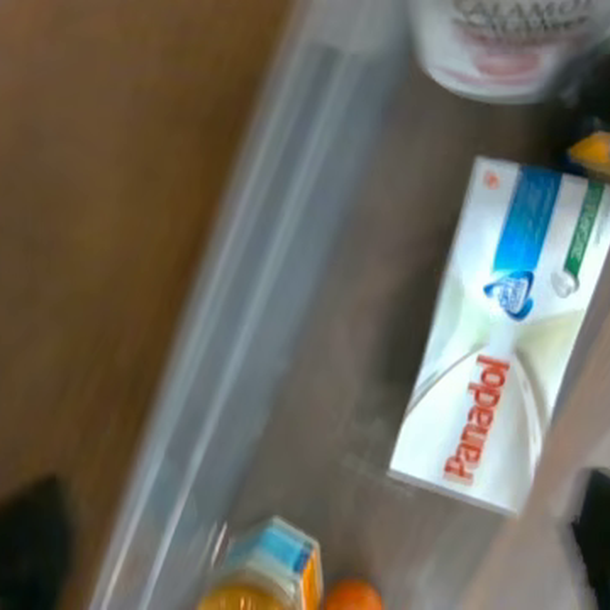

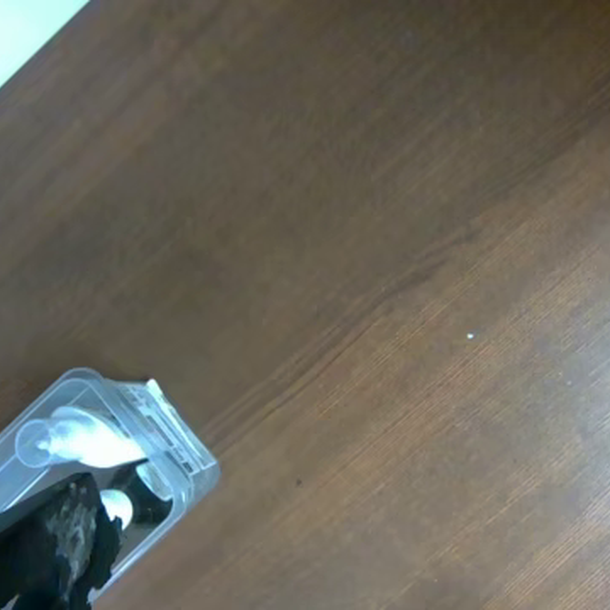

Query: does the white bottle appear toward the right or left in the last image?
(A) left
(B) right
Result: A
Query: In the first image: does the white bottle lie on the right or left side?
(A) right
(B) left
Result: A
